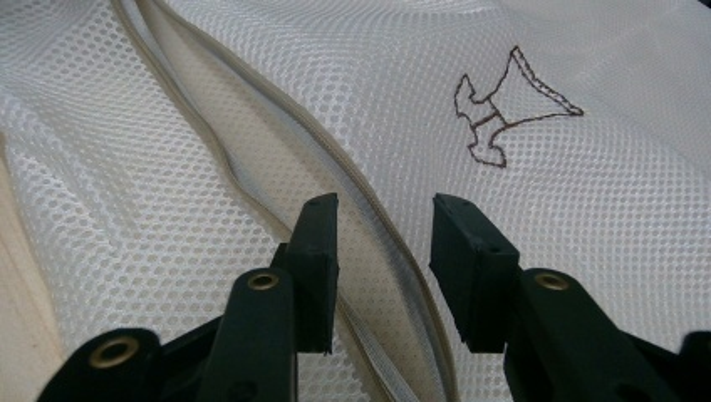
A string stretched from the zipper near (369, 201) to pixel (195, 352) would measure eight centimetres.
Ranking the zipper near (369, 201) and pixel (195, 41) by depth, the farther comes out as pixel (195, 41).
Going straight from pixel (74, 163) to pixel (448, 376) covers sixteen centimetres.
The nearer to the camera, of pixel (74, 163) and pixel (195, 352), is pixel (195, 352).
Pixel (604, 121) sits twenty centimetres from the camera.
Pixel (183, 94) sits seventeen centimetres from the camera.
